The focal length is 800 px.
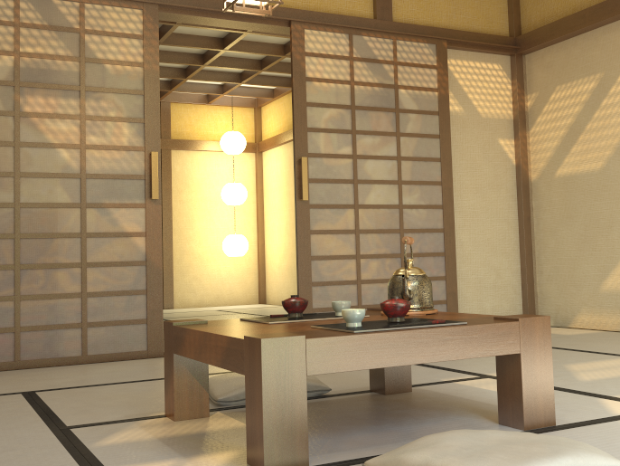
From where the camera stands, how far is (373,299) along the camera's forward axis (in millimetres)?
5782

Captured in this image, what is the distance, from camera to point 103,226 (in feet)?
16.5

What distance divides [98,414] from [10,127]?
7.70 ft

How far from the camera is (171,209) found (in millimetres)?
11301

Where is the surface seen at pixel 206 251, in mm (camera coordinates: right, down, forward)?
(-1467, 253, 11537)

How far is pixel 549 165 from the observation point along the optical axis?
6299 millimetres

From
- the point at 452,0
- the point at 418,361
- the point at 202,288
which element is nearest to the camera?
the point at 418,361

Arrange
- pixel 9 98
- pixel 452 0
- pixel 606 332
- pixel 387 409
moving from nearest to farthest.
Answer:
pixel 387 409, pixel 9 98, pixel 606 332, pixel 452 0

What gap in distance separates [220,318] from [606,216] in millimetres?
4387

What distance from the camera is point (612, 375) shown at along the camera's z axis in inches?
139

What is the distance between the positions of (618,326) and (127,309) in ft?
11.2

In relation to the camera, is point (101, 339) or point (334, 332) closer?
point (334, 332)

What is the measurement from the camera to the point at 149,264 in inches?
201

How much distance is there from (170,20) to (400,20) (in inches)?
70.5

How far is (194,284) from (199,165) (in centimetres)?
170

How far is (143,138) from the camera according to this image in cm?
514

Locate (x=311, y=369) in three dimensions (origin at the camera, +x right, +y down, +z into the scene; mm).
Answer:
(5, 371, 2205)

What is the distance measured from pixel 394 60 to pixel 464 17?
34.2 inches

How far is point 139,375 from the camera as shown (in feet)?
14.0

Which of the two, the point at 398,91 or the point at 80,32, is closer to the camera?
the point at 80,32

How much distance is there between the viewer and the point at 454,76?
20.7ft

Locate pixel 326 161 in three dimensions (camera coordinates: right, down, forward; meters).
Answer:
(0.12, -0.51, 5.68)
